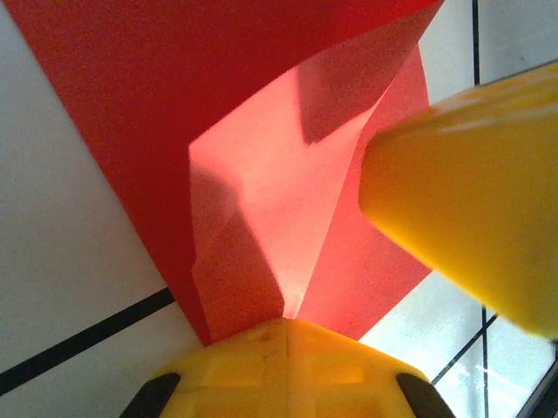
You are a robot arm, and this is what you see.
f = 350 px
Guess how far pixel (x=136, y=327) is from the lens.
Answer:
Around 73 mm.
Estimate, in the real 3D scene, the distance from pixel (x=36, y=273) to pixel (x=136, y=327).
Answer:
Roughly 22 mm in a straight line.
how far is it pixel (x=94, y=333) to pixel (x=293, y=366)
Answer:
Approximately 40 mm.
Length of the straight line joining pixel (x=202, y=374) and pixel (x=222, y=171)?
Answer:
roughly 41 mm
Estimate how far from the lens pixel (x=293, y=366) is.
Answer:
Depth: 67 mm.
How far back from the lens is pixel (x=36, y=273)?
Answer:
Pixel (x=36, y=273) sits about 61 mm away.
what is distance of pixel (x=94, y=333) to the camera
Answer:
Somewhere near 68 mm.
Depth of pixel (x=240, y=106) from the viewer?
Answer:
76 mm or so.
